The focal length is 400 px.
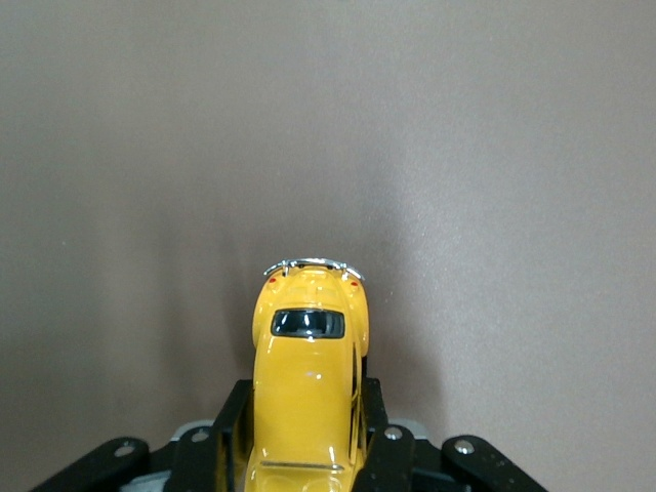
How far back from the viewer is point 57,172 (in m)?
0.179

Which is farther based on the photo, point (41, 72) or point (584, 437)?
point (41, 72)

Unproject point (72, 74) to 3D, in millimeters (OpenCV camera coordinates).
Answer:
(-118, -80, 180)

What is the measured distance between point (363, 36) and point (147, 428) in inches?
7.72

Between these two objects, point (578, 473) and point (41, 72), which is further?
point (41, 72)

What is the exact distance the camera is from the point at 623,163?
0.532ft

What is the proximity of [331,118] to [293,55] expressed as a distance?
3.3 cm

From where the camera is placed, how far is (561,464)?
16.1cm

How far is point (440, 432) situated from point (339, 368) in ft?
0.216

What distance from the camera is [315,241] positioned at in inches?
6.69

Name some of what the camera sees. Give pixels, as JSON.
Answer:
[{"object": "chrome bumper", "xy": [316, 260]}]

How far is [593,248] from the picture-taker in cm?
16.2

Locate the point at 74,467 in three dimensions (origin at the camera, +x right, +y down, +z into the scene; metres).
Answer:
(-0.066, 0.056, 0.101)

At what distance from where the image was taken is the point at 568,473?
161mm

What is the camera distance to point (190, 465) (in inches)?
3.92

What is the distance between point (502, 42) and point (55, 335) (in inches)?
9.23

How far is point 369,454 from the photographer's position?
0.105 meters
